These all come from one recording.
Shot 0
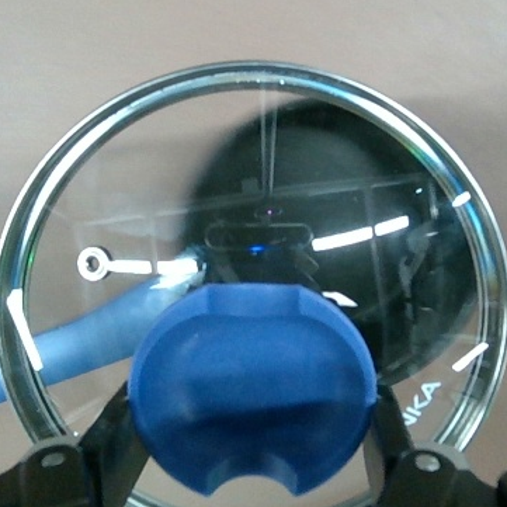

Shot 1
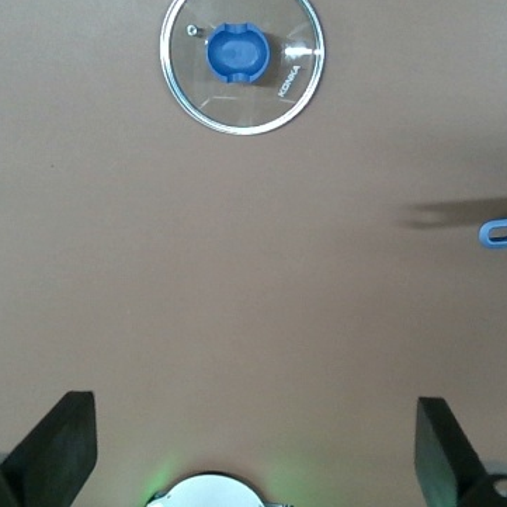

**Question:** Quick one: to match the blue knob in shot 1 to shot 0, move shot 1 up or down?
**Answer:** Down

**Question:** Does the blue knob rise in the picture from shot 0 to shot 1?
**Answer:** Yes

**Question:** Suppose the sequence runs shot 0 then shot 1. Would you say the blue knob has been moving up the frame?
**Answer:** Yes

